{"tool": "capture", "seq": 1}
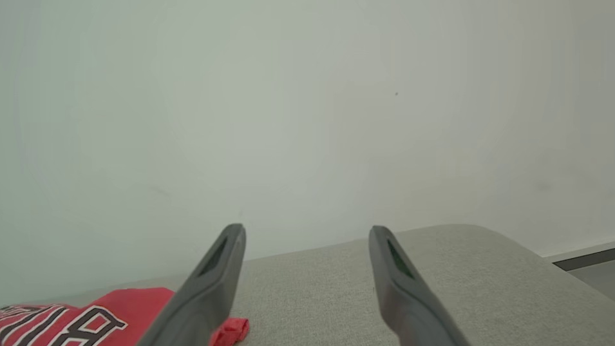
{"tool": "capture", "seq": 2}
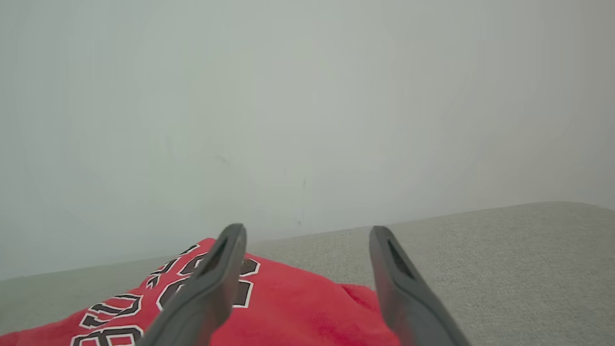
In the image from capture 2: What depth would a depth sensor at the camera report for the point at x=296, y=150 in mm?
550

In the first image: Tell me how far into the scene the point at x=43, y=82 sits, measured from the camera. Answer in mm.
533

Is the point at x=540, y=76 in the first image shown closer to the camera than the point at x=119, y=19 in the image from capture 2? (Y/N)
N

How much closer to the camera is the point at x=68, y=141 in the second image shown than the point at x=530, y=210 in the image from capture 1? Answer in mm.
108

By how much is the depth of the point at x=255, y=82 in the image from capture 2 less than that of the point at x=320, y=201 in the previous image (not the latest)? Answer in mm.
91

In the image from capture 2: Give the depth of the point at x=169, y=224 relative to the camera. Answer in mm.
615

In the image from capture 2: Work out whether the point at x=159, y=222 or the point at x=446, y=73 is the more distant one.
point at x=159, y=222

